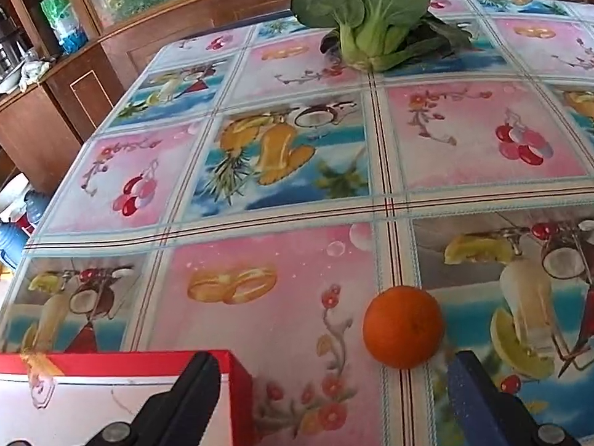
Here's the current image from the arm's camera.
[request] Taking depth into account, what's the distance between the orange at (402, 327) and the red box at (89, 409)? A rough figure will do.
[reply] Approximately 0.16 m
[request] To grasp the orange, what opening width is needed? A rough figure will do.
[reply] Approximately 0.03 m
